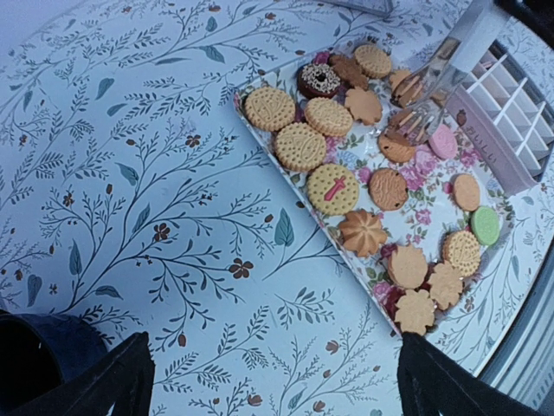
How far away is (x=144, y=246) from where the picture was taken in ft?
0.780

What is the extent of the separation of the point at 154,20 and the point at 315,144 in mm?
269

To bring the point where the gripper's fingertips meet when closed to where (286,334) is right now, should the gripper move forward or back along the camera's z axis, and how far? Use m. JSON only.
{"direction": "forward", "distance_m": 0.137}

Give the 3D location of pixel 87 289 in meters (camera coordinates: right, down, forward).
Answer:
(-0.167, 0.077, 0.221)

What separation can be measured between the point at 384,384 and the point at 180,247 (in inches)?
8.79

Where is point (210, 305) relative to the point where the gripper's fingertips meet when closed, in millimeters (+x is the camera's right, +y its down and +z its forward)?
(-53, 32, 137)

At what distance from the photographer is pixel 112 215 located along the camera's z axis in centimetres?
24.1

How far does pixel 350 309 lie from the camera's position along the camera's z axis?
241mm

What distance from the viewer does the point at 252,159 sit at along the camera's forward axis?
26.9 centimetres

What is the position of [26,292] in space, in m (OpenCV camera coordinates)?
(-0.244, 0.087, 0.210)

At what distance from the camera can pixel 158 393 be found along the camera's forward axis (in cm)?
20.4

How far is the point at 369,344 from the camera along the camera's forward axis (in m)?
0.234

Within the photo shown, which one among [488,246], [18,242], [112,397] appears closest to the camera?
[112,397]

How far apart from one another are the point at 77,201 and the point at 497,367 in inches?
19.27

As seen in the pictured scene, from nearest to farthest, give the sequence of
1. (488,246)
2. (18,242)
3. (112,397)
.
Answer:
1. (112,397)
2. (18,242)
3. (488,246)

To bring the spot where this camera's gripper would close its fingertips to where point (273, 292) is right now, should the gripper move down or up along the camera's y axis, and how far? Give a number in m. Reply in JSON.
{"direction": "down", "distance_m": 0.022}

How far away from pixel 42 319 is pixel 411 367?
0.749 ft

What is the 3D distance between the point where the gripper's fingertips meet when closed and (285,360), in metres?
0.153

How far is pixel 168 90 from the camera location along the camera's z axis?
281mm

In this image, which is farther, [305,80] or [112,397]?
[305,80]

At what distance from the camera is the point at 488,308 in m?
0.252

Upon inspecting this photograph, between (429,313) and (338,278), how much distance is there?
3.64 inches

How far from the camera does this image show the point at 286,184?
266 mm

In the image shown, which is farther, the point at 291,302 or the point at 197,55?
the point at 197,55

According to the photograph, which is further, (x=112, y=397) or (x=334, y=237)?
(x=334, y=237)

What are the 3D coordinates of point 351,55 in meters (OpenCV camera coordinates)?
(0.090, -0.174, 0.307)

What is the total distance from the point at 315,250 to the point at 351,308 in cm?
6.1
